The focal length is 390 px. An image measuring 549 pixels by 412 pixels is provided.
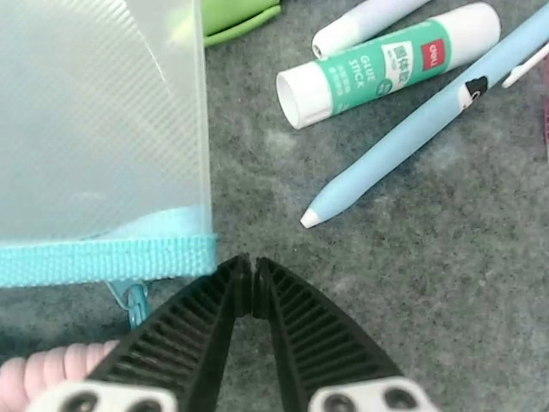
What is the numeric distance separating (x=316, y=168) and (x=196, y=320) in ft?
0.24

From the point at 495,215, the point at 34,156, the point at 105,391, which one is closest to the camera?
the point at 105,391

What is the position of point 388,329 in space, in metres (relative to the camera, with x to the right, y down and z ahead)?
(0.039, 0.046, 0.145)

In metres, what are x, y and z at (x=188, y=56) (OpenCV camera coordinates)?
(-0.032, -0.051, 0.131)

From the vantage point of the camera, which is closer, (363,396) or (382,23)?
(363,396)

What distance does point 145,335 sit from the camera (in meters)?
0.09

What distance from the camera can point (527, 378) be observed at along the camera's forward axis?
15.2 centimetres

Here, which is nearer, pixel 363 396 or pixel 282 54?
pixel 363 396

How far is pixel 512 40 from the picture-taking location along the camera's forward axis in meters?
0.15

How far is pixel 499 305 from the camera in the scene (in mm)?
152

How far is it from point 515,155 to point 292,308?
0.377ft

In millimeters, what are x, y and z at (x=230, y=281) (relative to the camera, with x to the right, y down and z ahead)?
(-16, 23, 119)

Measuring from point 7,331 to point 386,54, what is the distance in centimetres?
16.4

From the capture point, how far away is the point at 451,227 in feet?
0.50

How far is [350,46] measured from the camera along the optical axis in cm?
14.9

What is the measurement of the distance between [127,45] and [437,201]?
0.12 meters

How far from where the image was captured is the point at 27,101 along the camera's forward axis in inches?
4.84

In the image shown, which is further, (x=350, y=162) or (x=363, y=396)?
(x=350, y=162)

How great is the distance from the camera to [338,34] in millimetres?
145

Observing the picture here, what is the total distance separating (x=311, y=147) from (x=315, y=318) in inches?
2.68

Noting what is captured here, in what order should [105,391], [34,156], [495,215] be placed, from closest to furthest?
[105,391] → [34,156] → [495,215]

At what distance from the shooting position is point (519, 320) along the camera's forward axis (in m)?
0.15
